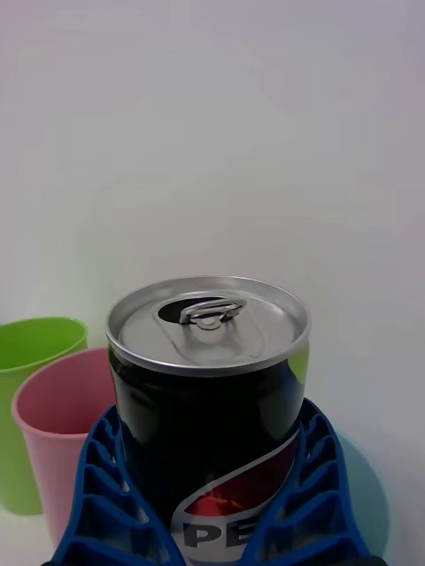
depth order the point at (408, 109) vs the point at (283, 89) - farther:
the point at (283, 89)
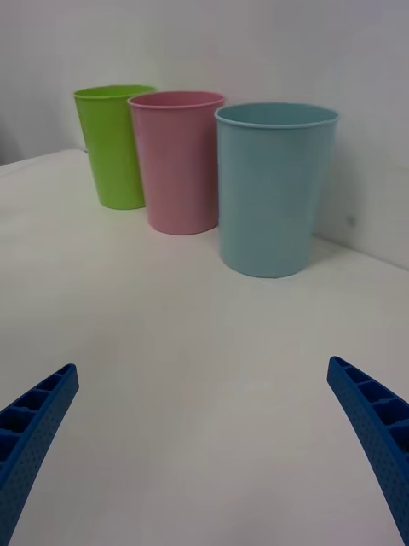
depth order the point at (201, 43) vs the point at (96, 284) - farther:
the point at (201, 43)
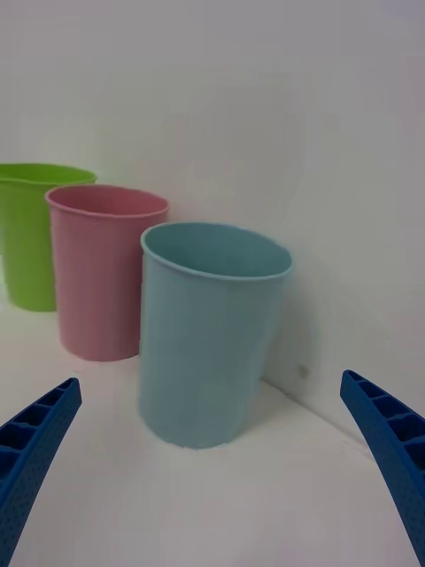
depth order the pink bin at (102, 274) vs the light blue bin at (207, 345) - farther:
the pink bin
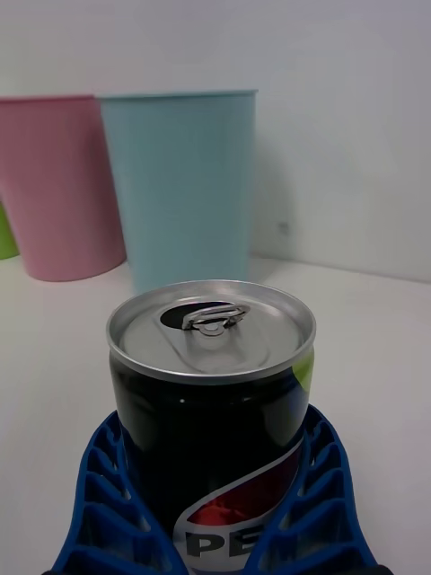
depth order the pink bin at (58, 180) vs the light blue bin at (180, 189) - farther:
the pink bin
